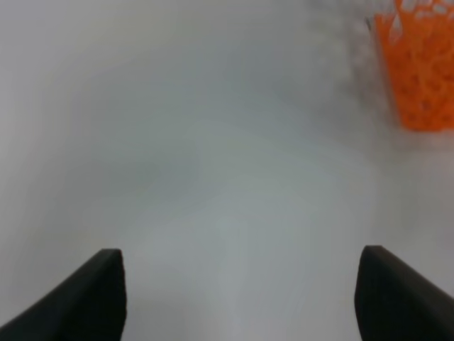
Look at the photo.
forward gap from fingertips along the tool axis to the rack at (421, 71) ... 30.5 cm.
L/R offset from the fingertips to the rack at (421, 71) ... Right 17.5 cm.
